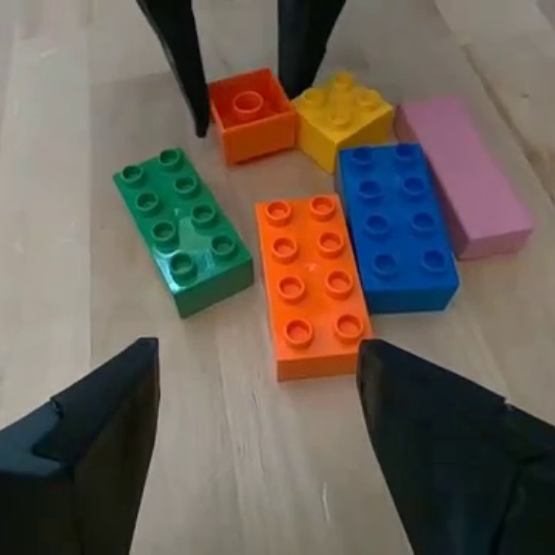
Say whether the pink bar appears up or down from the small red square block near (256, 117) in the image.
A) down
B) up
Answer: A
In the robot's view, is the small red square block near (256, 117) wider than 70mm?
A) No
B) Yes
Answer: A
Is the pink bar sitting left or right of the yellow block near (344, 113) in the photo?
A) right
B) left
Answer: A
If the yellow block near (344, 113) is your reference, is the pink bar up or down in this image?
A) down
B) up
Answer: A
Going by the picture alone, is the green block near (198, 248) up or down from the yellow block near (344, 113)? Choose one.
A) up
B) down
Answer: B
Quick check: is the green block near (198, 248) more than 20mm wide?
A) No
B) Yes
Answer: B
